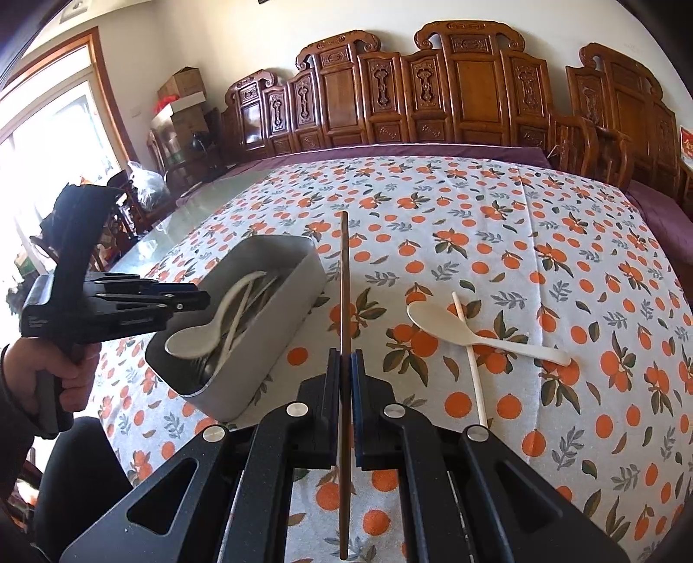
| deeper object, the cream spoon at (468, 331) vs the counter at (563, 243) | The counter |
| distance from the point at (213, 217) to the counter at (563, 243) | 72.6 cm |
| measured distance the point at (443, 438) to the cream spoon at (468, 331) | 15.7 cm |
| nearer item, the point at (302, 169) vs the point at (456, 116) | The point at (302, 169) |
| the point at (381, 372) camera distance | 21.2 cm |
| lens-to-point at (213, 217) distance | 60.5 cm |
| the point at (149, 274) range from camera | 47.7 cm |
